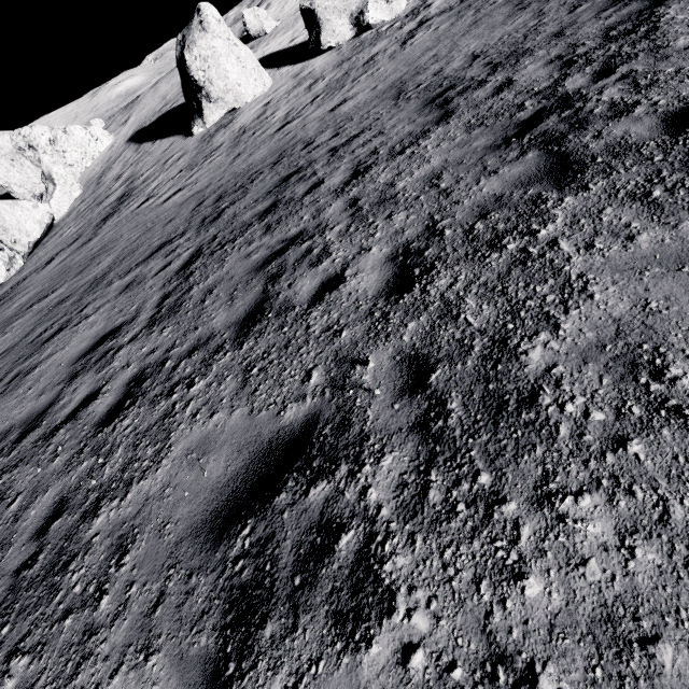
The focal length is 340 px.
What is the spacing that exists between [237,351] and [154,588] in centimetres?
243

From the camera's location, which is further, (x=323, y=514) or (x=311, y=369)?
(x=311, y=369)

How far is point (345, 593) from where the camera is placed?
6.47 feet

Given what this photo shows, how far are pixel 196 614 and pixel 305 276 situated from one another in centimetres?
378

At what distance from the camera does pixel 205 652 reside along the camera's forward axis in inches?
82.4

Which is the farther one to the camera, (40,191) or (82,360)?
(40,191)

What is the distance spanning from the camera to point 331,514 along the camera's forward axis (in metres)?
2.32

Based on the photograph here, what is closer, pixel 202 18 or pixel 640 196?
pixel 640 196

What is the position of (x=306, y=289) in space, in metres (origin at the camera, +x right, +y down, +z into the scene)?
(-0.51, -0.74, 4.58)

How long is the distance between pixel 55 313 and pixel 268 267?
330 inches

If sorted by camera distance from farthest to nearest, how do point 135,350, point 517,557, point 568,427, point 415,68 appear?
1. point 415,68
2. point 135,350
3. point 568,427
4. point 517,557

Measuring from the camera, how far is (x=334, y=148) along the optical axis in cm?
905

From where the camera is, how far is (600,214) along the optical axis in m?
3.12

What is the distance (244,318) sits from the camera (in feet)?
15.7

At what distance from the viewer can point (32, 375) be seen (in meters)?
7.16

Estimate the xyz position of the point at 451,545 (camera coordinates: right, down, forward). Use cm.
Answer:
(59, 111, 190)

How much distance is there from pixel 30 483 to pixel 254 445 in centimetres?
349

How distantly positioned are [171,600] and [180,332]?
385 cm

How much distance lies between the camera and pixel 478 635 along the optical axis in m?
1.61

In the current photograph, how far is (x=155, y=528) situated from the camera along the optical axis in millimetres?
2924

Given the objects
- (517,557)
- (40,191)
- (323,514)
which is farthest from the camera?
(40,191)

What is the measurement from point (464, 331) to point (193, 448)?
9.17ft

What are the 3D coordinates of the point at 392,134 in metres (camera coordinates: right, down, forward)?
(1.07, -4.69, 7.68)
